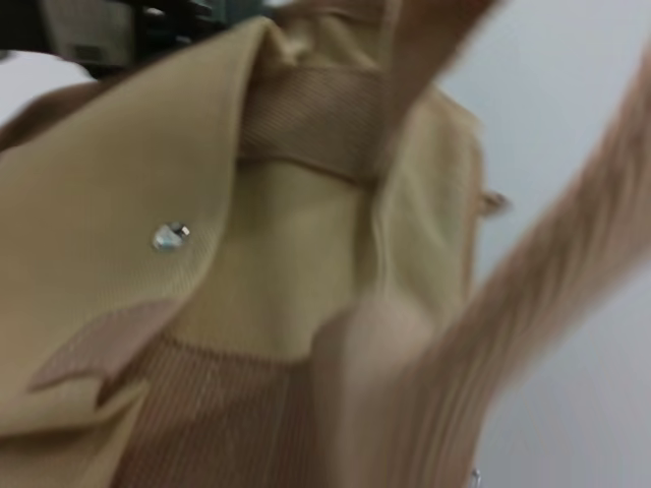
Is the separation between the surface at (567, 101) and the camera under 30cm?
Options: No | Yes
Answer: No
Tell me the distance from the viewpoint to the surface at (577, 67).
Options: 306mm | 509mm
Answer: 509mm
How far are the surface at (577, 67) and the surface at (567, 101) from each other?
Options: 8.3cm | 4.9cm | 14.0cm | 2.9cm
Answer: 2.9cm
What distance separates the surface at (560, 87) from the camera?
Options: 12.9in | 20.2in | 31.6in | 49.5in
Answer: 20.2in
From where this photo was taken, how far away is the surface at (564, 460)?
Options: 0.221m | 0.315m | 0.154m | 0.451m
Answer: 0.451m
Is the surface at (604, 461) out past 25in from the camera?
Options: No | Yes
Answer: No
